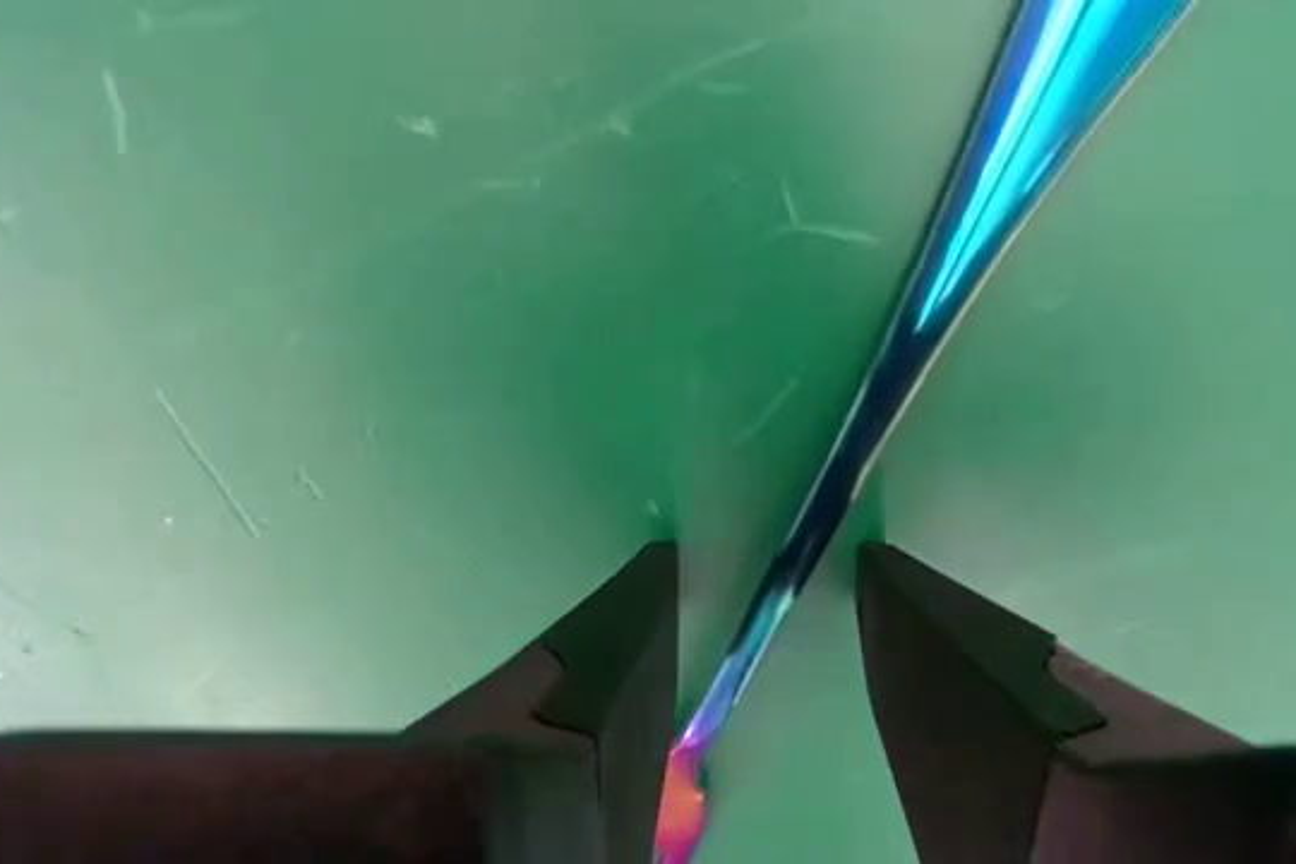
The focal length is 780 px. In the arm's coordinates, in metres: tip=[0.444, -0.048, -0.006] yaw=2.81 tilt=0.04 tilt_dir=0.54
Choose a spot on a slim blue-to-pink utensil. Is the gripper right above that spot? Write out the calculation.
Slim blue-to-pink utensil: pixel (934, 289)
Where the gripper would land: (771, 568)
Offset right in the picture ≈ 0.017 m
Offset up in the picture ≈ 0.041 m
Picture right, in the arm's axes = (cos(yaw), sin(yaw)) = (cos(2.81), sin(2.81)) = (-0.946, 0.326)
Picture up, in the arm's axes = (-sin(yaw), cos(yaw)) = (-0.326, -0.946)
Move = offset right × picture right + offset up × picture up = 0.017 × (-0.946, 0.326) + 0.041 × (-0.326, -0.946) = (-0.029, -0.033) m
Target = tip + move = (0.444, -0.048) + (-0.029, -0.033) = (0.415, -0.081) m
Length of the move = √((-0.029)² + (-0.033)²) = 0.044 m
Lined up (within 0.02 m)? 0.044 ≥ 0.02, so no
